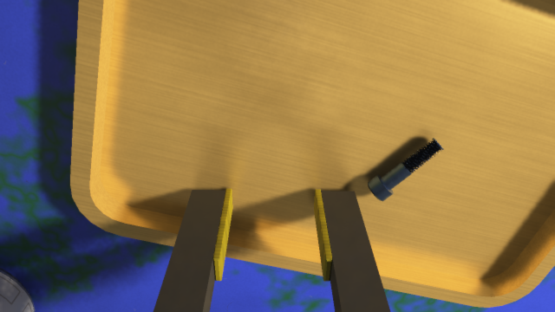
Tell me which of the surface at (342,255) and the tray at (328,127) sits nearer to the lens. The nearer one is the surface at (342,255).
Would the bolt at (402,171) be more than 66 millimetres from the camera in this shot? Yes
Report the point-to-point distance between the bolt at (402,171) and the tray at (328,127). 32 millimetres
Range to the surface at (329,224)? The camera is 137 millimetres from the surface at (329,224).
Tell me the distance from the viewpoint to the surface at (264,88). I'd estimate 137 millimetres.
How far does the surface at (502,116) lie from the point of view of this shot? About 144 millimetres from the camera.
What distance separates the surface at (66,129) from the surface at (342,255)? Just about 108 millimetres.
